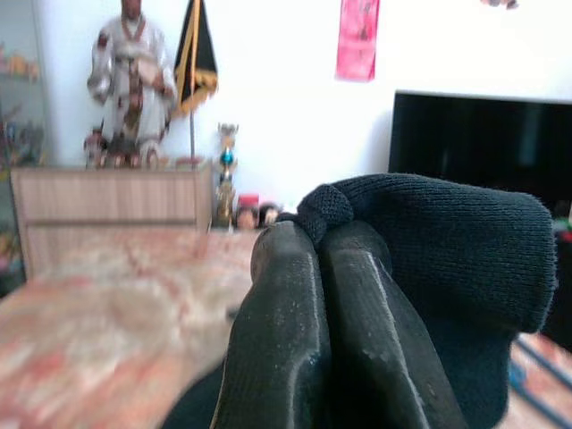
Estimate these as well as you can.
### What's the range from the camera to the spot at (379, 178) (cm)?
About 9.7 centimeters from the camera.

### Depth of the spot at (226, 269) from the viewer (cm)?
I'd say 75.9 centimeters.

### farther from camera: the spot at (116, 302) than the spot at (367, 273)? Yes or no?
yes

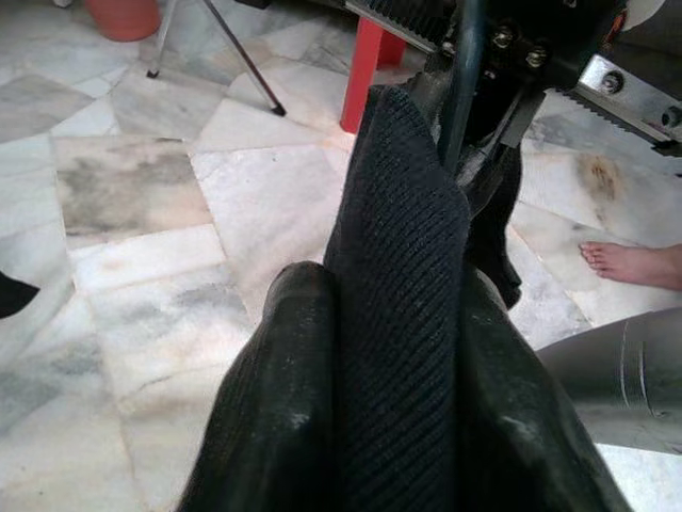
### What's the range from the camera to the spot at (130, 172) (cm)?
About 106.5 centimeters from the camera.

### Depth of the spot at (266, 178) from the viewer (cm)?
I'd say 107.6 centimeters.

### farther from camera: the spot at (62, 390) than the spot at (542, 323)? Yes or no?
no

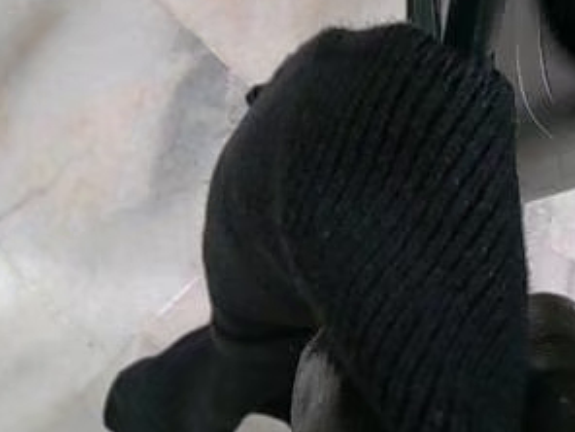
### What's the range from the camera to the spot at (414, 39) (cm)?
About 6.8 centimeters from the camera.

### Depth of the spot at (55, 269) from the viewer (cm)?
I'd say 83.4 centimeters.

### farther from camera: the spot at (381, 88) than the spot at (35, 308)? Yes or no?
no

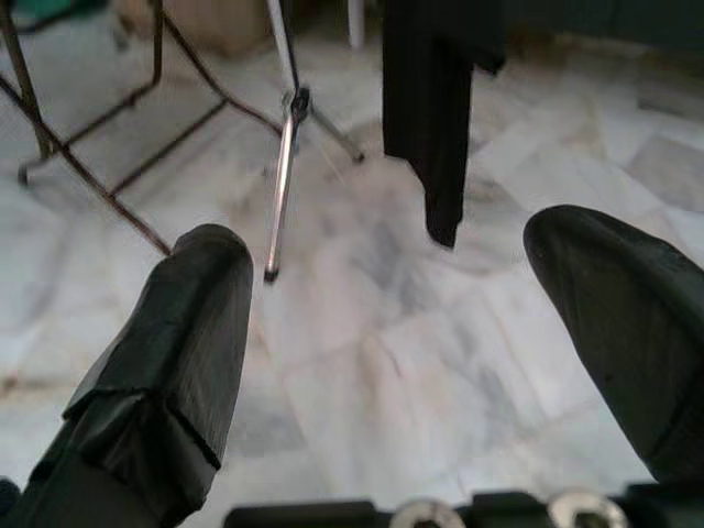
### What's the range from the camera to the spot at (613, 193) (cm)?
About 107.4 centimeters from the camera.

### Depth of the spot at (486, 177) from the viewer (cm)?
I'd say 114.2 centimeters.

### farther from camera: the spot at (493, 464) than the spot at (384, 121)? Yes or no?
no

